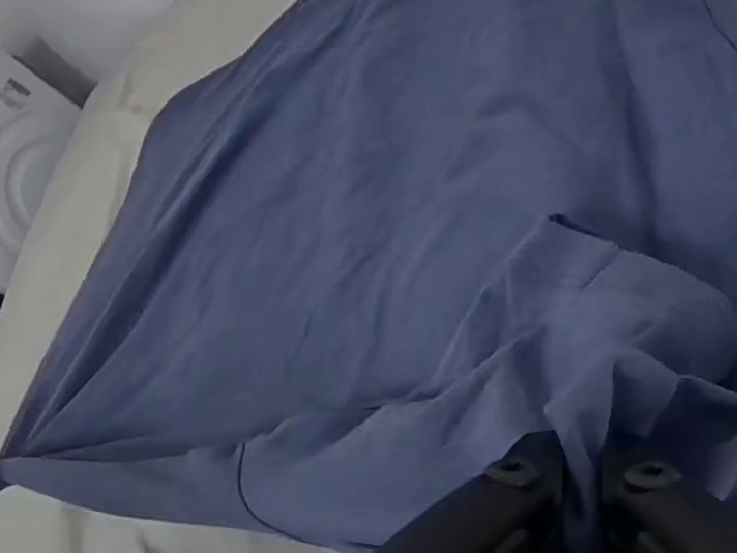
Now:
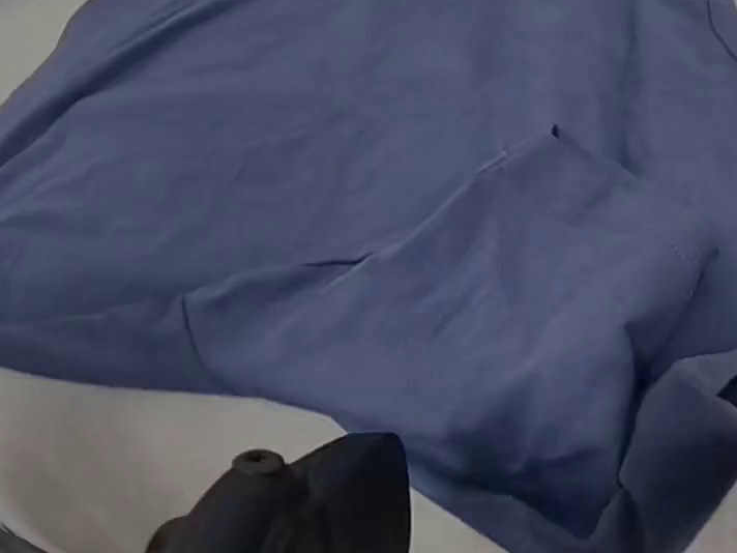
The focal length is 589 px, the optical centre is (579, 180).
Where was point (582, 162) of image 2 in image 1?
moved
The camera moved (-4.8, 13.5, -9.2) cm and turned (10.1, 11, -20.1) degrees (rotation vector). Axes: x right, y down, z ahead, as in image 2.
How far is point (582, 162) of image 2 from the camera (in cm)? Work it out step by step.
Same point in image 1: it moved, so can't triangulate
Depth by eye ≈ 22.1 cm
